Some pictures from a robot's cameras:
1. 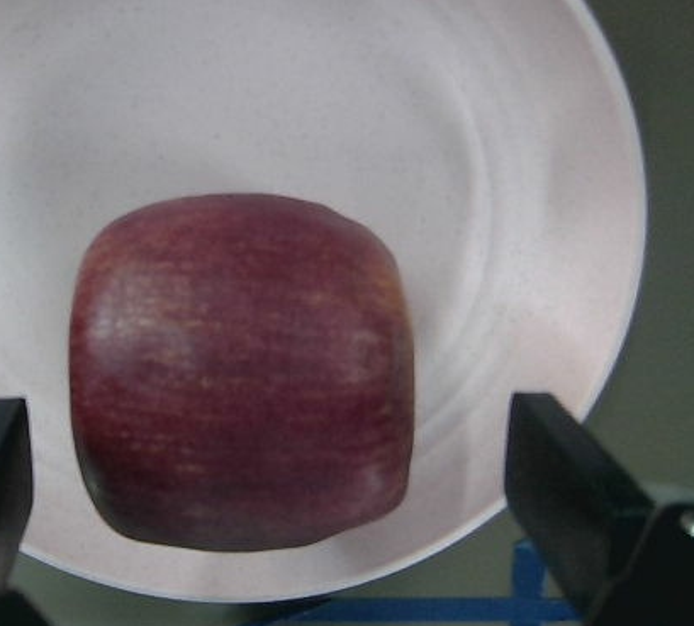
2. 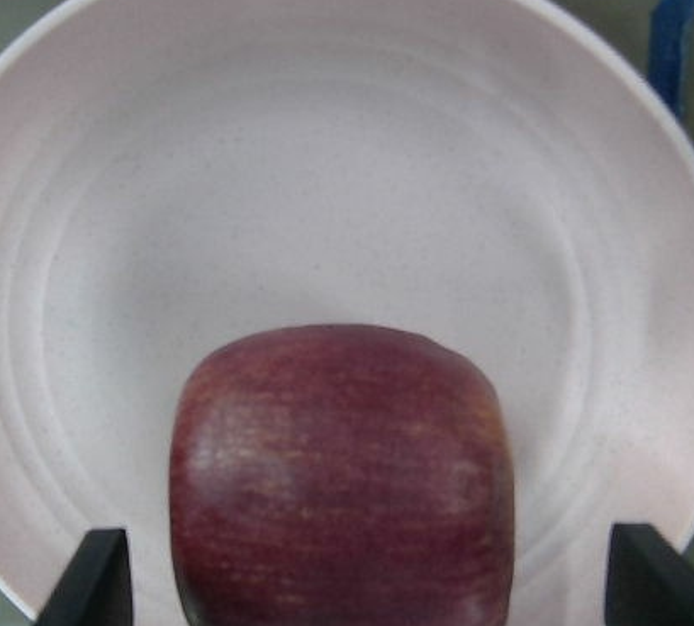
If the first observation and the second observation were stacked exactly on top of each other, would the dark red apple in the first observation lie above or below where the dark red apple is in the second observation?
above

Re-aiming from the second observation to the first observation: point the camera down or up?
down

